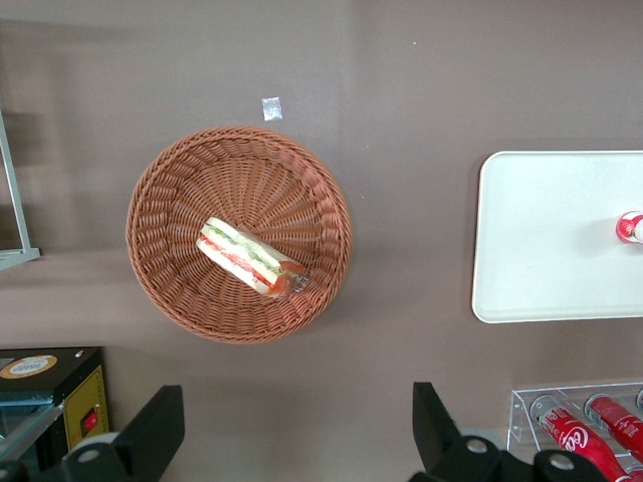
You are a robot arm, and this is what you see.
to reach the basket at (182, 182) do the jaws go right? No
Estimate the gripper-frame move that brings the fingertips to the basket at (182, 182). Left: 181 mm; up: 78 mm; forward: 391 mm
